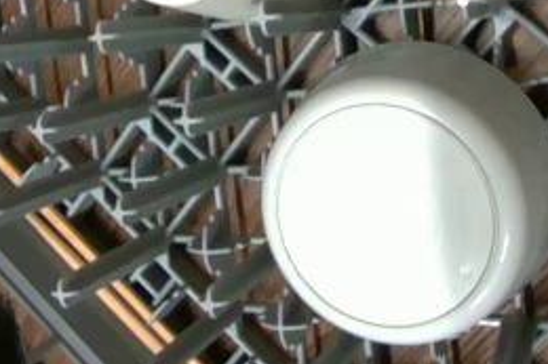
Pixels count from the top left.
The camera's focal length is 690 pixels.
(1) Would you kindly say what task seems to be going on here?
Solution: Loading or unloading dishes
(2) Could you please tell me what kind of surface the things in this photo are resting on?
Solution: A grey dish rack with tines
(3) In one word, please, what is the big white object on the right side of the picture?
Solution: Bowl
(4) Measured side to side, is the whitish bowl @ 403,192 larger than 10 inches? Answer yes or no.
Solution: No
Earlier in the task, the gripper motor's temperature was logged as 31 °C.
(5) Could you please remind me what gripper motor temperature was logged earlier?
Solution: The gripper motor temperature was logged as 31 °C.
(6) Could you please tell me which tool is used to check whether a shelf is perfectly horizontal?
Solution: A spirit level
